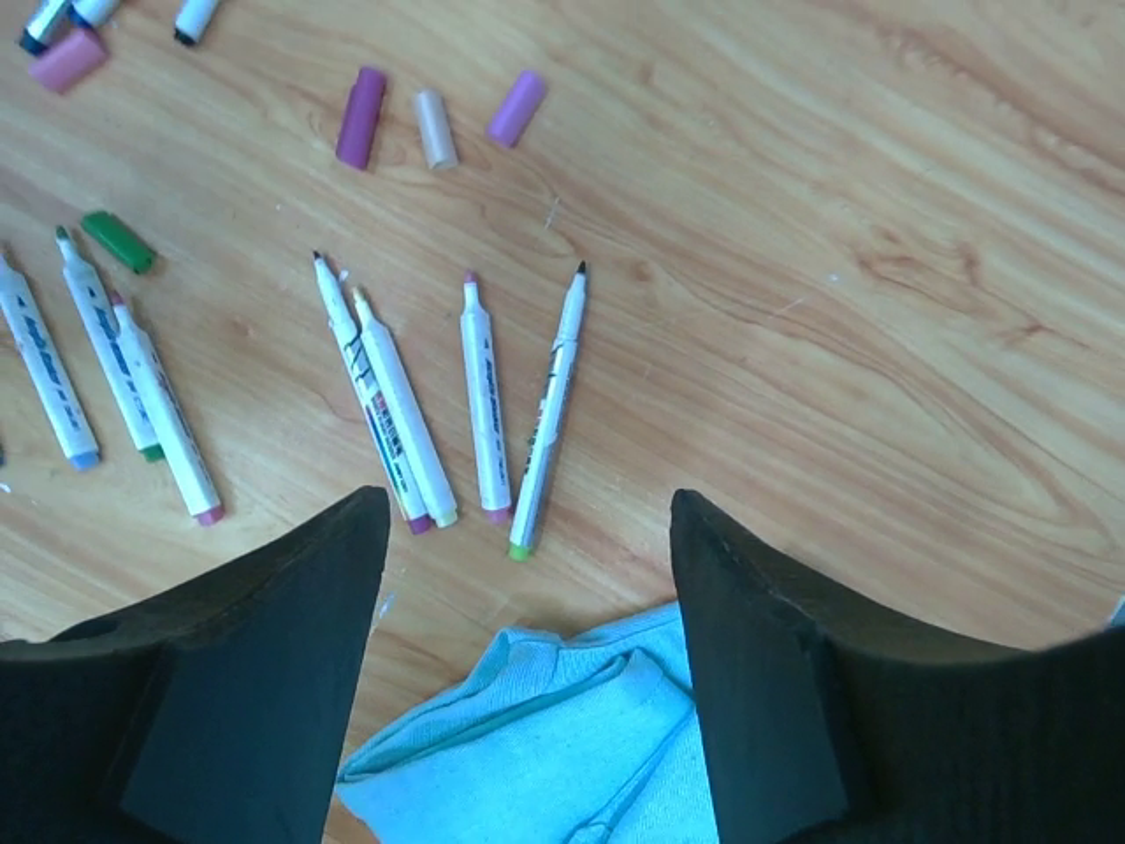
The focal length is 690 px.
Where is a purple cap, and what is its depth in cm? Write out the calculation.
Location: (529, 88)
Opposite edges: (498, 141), (538, 75)
Apparent size = √((538 − 498)² + (141 − 75)²) = 77 px
Real size ≈ 3.2 cm
Distance from the camera = focal length × real size / apparent size = 690 × 3.2 / 77 = 28.7 cm
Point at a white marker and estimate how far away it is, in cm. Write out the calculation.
Location: (380, 350)
Opposite edges: (356, 288), (449, 524)
Apparent size = √((449 − 356)² + (524 − 288)²) = 254 px
Real size ≈ 11.2 cm
Distance from the camera = focal length × real size / apparent size = 690 × 11.2 / 254 = 30.4 cm
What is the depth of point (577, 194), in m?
0.30
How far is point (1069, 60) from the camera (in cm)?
28.2
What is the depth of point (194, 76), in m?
0.30
